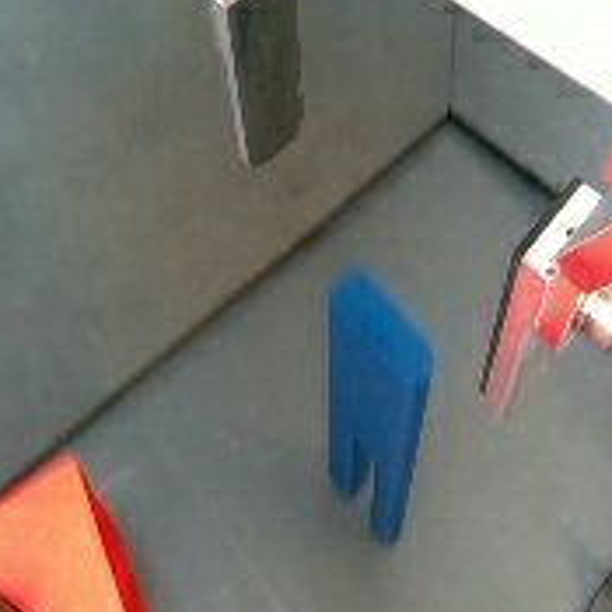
[INFO] camera depth of pixel 512,134: 14 in
[INFO] depth of pixel 54,484: 8 in
[INFO] range to pixel 29,222: 10 in
[INFO] more distant: pixel 103,316 or pixel 326,166: pixel 326,166
[INFO] more distant: pixel 449,438 or pixel 393,442: pixel 449,438
